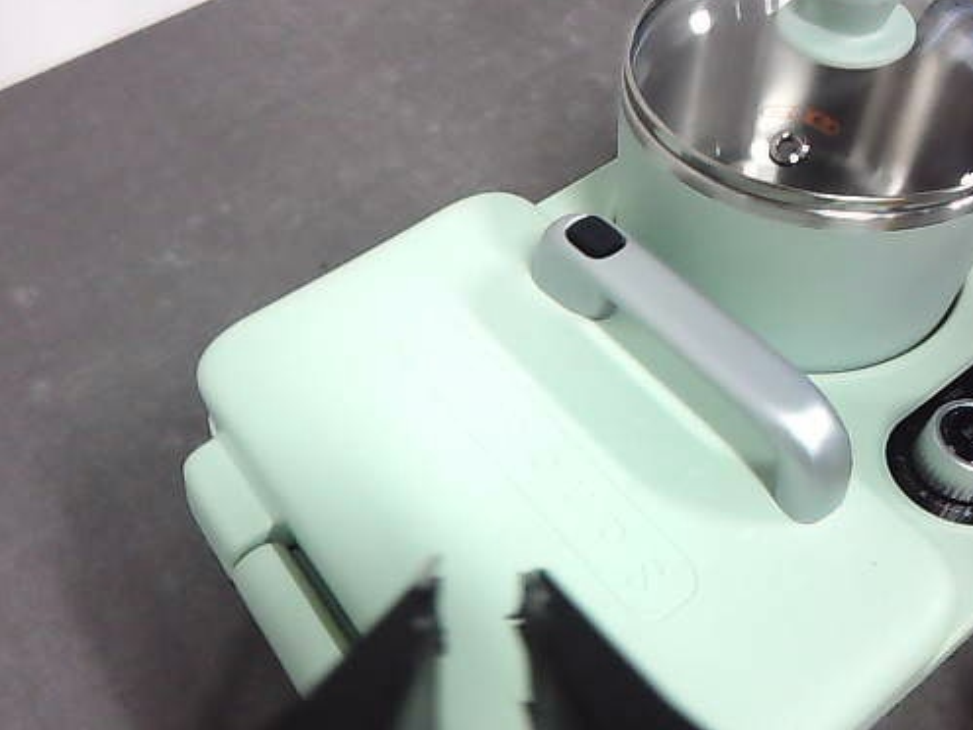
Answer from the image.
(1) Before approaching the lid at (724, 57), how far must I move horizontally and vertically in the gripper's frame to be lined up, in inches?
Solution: right by 3.9; up by 2.8
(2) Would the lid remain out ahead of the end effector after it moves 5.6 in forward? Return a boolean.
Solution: True
